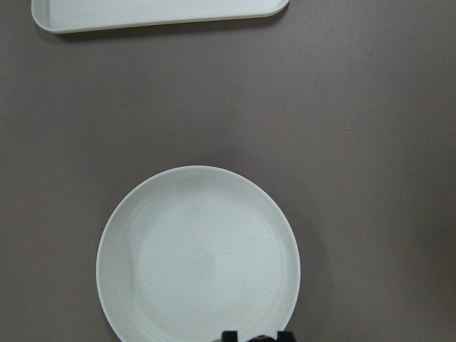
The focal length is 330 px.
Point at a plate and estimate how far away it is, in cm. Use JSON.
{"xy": [199, 257], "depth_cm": 34.4}
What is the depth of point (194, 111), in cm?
37.1
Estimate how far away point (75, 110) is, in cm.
38.1
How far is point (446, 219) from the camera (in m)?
0.336
